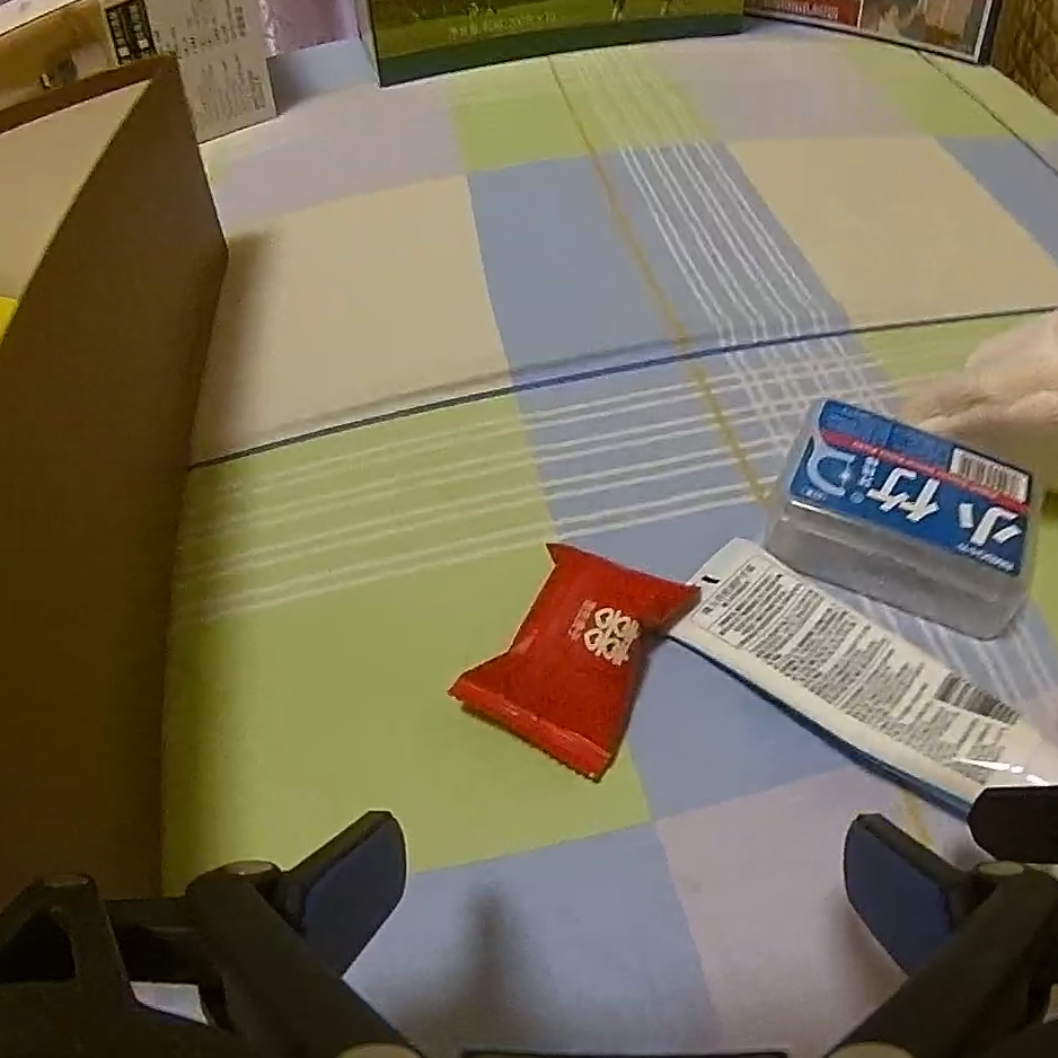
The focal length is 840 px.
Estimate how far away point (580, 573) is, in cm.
23.9
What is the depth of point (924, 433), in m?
0.262
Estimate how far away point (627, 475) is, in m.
0.289
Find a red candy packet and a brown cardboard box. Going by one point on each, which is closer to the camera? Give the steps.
Red candy packet: at (576, 657), depth ≈ 22.5 cm
Brown cardboard box: at (75, 538), depth ≈ 18.6 cm
Comparison: 18.6 < 22.5
Closer to the camera: brown cardboard box
